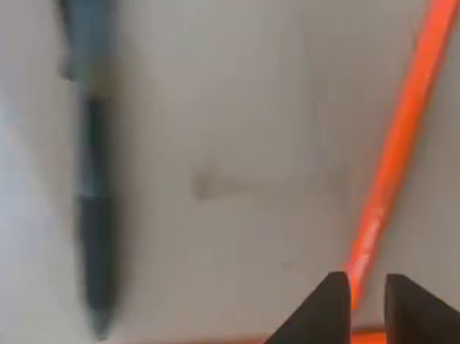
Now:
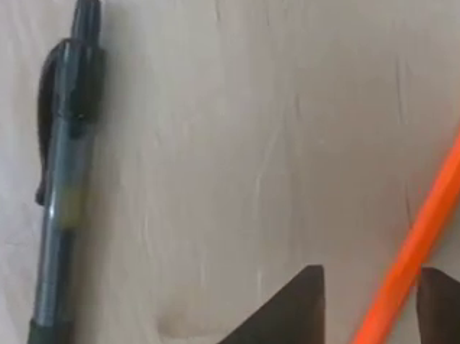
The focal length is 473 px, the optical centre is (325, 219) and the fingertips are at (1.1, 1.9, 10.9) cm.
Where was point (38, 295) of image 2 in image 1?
[78, 165]
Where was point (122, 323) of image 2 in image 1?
[159, 189]
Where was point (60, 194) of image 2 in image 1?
[86, 68]
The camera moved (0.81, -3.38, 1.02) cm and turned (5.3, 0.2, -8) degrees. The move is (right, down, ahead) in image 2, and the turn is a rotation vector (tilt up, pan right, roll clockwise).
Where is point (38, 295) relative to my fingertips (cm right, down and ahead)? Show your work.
In image 1: (78, 165)
Lens distortion: small
Without the rotation = (78, 165) rotated by (-5.3, -0.2, 8) degrees = (85, 175)
Disparity in y = 175 - 295 = -120 px
Pixels from centre = 175 - 219 = -44 px
Depth = (focal length · move down - pixels from centre · move ahead) / disparity = (473 · (-3.38) - (-44) · 1.02) / (-120) = (-1598.74 - (-44.88)) / (-120) = -1553.86 / (-120) = 12.9 cm
Right of the camera = (x - centre x) · depth / focal length = (38 - 325) · 12.9 / 473 = -7.8 cm
Down from the camera = (y - centre y) · depth / focal length = (295 - 219) · 12.9 / 473 = 2.1 cm
Offset = (right, down, depth) - fingertips = (-7.8, 2.1, 12.9) - (1.1, 1.9, 10.9) = (-8.9, 0.2, 2.0) cm
Would the fingertips close on that exact spot? no
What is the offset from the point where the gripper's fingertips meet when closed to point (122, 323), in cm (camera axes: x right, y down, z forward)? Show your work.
In image 1: (159, 189)
Lens distortion: small
Without the rotation = (159, 189) rotated by (-5.3, -0.2, 8) degrees = (161, 210)
Disparity in y = 210 - 323 = -113 px
Pixels from centre = 210 - 219 = -9 px
Depth = (focal length · move down - pixels from centre · move ahead) / disparity = (473 · (-3.38) - (-9) · 1.02) / (-113) = (-1598.74 - (-9.18)) / (-113) = -1589.56 / (-113) = 14.1 cm
Right of the camera = (x - centre x) · depth / focal length = (122 - 325) · 14.1 / 473 = -6.1 cm
Down from the camera = (y - centre y) · depth / focal length = (323 - 219) · 14.1 / 473 = 3.1 cm
Offset = (right, down, depth) - fingertips = (-6.1, 3.1, 14.1) - (1.1, 1.9, 10.9) = (-7.2, 1.2, 3.2) cm
Would the fingertips close on that exact spot? no
